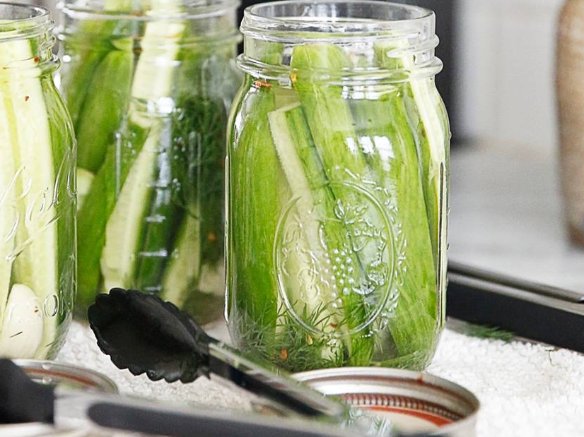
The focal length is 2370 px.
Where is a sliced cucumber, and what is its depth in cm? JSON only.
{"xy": [12, 190], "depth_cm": 82.9}
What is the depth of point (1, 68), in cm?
83.4
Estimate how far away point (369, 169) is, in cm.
83.1
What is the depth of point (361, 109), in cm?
83.4
